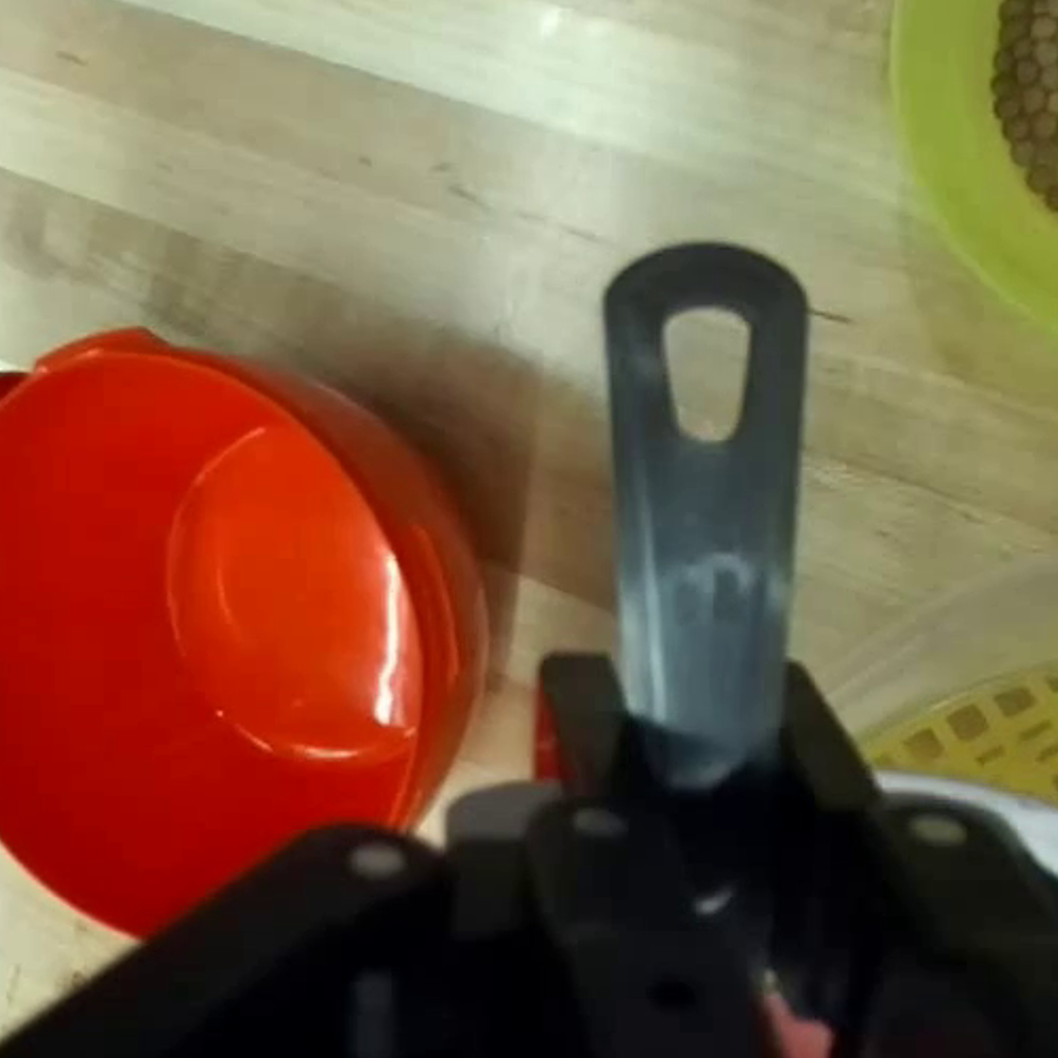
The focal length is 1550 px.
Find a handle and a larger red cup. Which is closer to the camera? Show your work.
Handle: pixel (705, 489), depth: about 14.3 cm
Larger red cup: pixel (197, 553), depth: about 42.4 cm
Compare the depths: 14.3 < 42.4
Closer to the camera: handle
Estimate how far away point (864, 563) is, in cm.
35.1
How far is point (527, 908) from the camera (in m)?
0.123
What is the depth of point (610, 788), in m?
0.138
